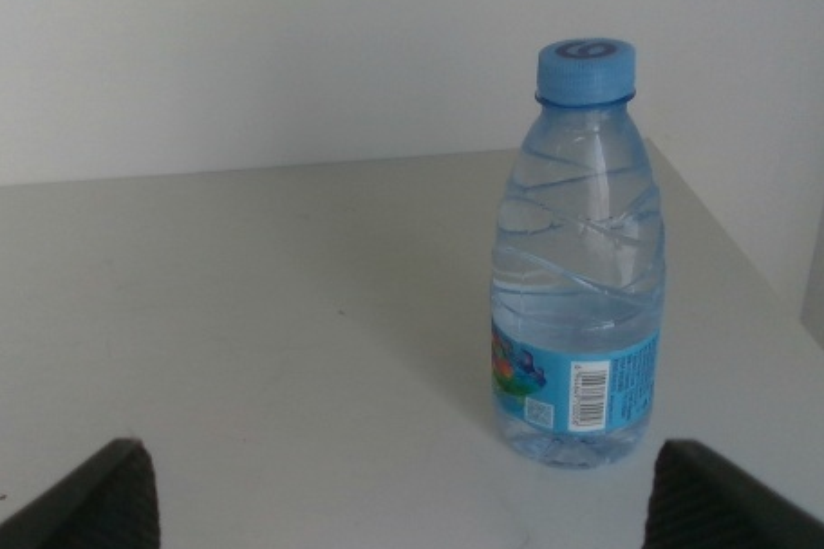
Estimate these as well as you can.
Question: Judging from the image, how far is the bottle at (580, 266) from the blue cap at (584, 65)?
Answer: approx 7.2 cm

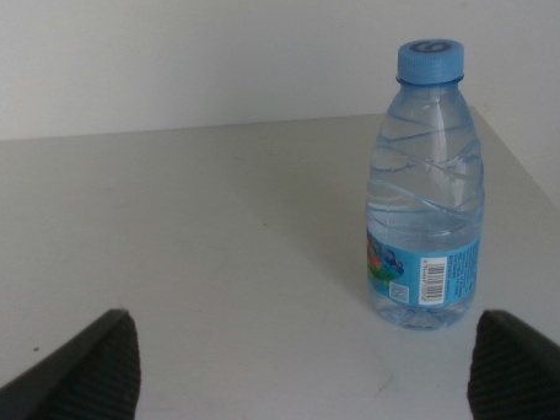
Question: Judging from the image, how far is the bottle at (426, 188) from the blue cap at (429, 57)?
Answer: approx 7.0 cm

